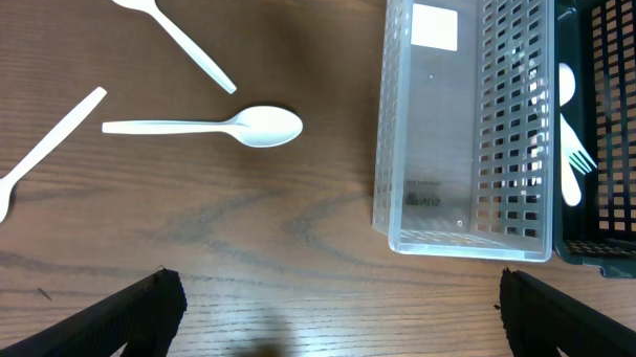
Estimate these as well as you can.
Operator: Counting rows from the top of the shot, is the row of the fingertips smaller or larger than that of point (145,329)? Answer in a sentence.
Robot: The row number is smaller for the fingertips.
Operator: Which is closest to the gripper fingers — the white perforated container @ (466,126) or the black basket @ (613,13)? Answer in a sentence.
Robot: The white perforated container sits closer.
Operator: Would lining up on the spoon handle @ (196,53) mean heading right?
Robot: No.
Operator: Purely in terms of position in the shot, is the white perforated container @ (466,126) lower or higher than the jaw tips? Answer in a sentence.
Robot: In the shot, the white perforated container @ (466,126) appears higher than the jaw tips.
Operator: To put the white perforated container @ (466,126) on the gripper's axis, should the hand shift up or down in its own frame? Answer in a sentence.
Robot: It's down.
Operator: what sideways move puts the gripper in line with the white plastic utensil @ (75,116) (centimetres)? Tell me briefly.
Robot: Approximately 21.8 centimeters left.
